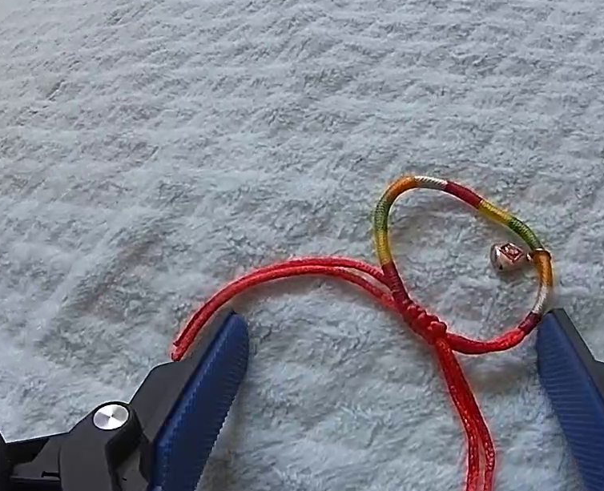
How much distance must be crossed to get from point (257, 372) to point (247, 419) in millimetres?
12

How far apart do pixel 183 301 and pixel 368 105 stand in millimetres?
87

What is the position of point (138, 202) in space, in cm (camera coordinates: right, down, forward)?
(-5.5, -1.3, 15.9)

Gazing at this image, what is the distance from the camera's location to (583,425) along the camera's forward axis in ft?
0.255

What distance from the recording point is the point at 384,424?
0.345ft

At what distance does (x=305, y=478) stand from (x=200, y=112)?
130 mm

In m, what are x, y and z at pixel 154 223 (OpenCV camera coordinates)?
(-0.047, -0.006, 0.152)

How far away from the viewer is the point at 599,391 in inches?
2.97

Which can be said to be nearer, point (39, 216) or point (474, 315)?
point (474, 315)

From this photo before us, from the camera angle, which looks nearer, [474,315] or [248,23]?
[474,315]

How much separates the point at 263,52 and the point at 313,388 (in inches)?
5.34

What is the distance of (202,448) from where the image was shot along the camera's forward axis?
91mm

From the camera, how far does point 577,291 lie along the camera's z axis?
0.110 meters

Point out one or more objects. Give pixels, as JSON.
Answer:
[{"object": "red cord bracelet", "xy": [454, 289]}]

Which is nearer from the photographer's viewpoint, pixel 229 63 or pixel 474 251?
pixel 474 251

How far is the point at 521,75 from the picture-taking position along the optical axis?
0.509 feet

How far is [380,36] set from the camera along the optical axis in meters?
0.180

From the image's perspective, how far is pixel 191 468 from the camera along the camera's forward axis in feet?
0.276
